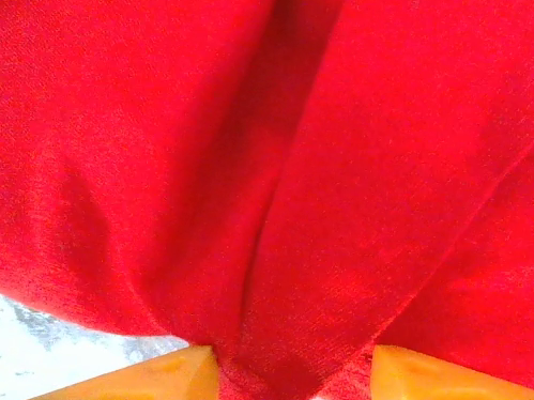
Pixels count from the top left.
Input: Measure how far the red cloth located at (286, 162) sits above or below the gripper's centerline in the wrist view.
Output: Jog 43mm up.
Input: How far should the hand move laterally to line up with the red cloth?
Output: Looks like 2mm to the left.
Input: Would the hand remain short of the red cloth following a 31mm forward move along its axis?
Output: no
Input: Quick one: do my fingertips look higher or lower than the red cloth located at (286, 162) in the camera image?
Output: In the camera image, the fingertips appear lower than the red cloth located at (286, 162).
